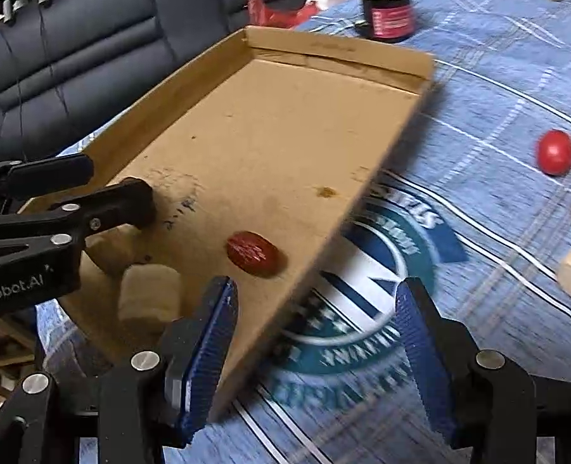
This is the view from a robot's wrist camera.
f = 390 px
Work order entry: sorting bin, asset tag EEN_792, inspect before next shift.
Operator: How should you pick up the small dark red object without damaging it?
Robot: Grip it gently around its sides.
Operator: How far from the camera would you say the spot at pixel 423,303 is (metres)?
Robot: Around 0.102 m
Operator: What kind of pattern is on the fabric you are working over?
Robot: It has small pale leaf-like marks in clusters, along with darker teal patches.
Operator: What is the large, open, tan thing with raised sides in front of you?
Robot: It is a tan box or tray with low walls.
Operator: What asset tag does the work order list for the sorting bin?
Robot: EEN_792
